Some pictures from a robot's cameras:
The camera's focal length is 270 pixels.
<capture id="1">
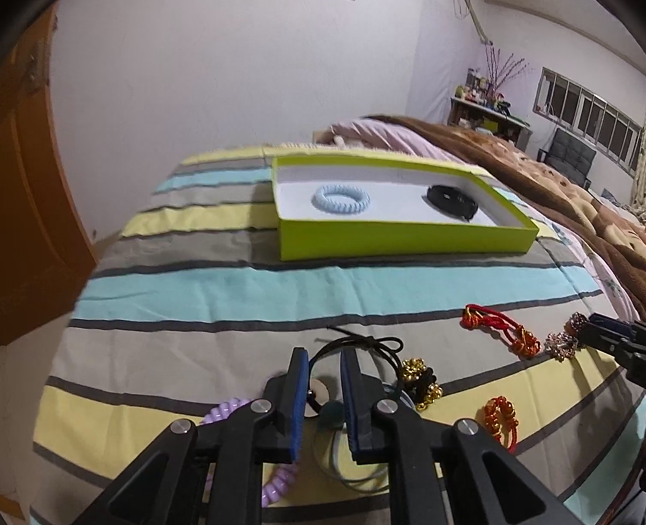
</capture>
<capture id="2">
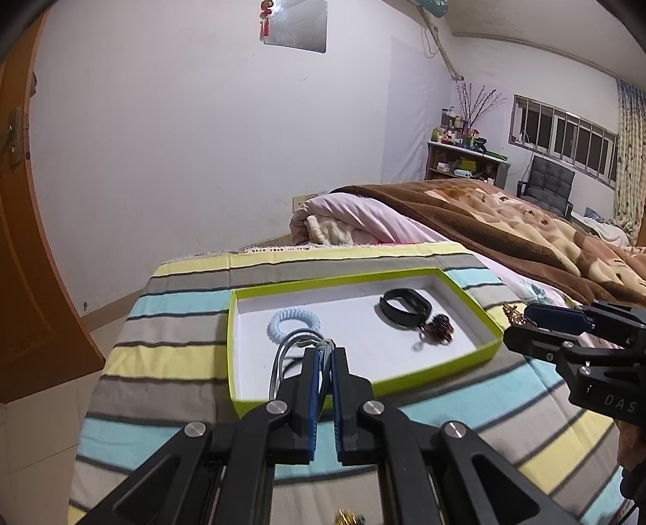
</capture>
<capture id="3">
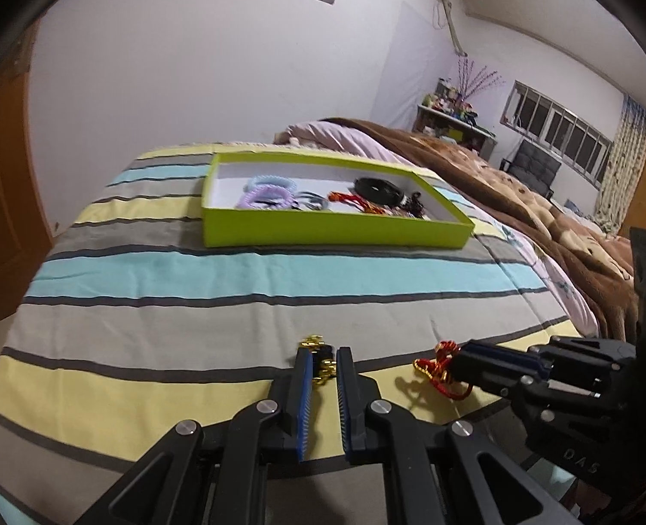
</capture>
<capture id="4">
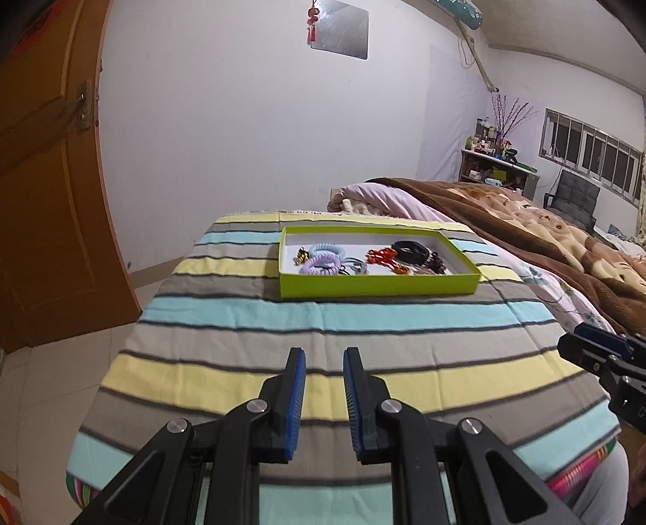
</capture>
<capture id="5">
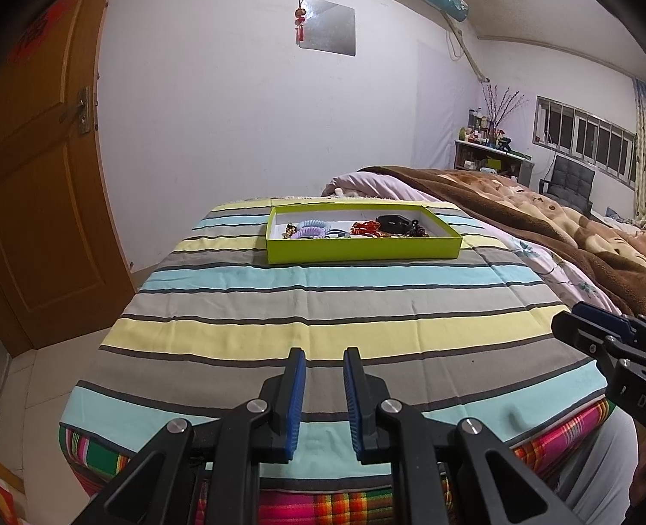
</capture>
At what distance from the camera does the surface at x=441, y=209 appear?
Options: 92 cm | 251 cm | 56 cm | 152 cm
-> 56 cm
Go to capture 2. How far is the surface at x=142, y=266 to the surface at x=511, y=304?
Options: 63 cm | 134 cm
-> 134 cm
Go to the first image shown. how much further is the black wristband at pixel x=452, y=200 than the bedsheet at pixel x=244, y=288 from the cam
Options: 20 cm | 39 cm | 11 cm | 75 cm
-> 11 cm
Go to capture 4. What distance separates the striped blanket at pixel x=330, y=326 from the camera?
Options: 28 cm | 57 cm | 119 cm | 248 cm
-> 28 cm
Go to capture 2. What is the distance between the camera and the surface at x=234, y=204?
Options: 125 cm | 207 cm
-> 125 cm
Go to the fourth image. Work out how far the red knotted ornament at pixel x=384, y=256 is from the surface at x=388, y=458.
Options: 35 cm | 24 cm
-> 35 cm
